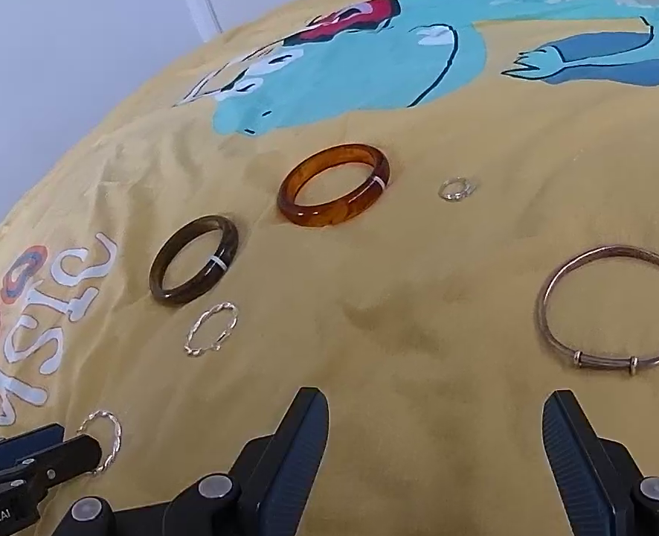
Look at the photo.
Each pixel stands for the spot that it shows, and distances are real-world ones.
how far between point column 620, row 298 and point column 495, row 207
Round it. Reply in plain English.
Straight-line distance, point column 620, row 298 to point column 495, row 207: 9 cm.
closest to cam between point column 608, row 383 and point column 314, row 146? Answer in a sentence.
Checking point column 608, row 383 against point column 314, row 146, the one with less depth is point column 608, row 383.
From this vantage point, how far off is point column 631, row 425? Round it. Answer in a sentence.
Point column 631, row 425 is at a depth of 13 cm.
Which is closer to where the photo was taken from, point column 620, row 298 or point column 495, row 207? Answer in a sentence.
In this photo, of point column 620, row 298 and point column 495, row 207, the one closer to the camera is point column 620, row 298.
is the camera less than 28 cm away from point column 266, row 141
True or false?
false
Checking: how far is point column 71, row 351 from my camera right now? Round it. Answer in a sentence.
Point column 71, row 351 lies at roughly 29 cm from the camera.
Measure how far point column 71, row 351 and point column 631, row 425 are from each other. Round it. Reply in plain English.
Straight-line distance, point column 71, row 351 to point column 631, row 425: 34 cm.
